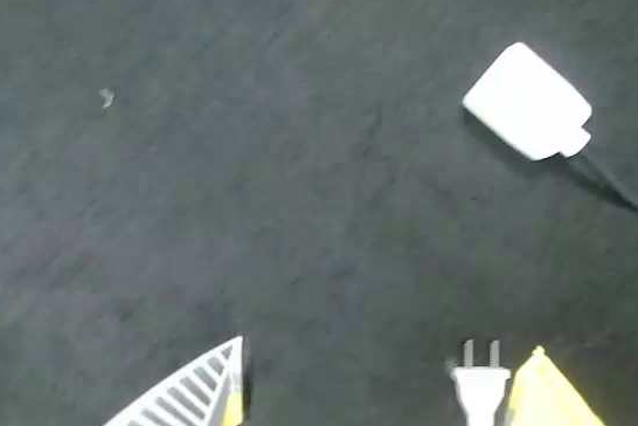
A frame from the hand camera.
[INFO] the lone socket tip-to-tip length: 59 mm
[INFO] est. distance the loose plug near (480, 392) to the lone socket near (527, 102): 139 mm
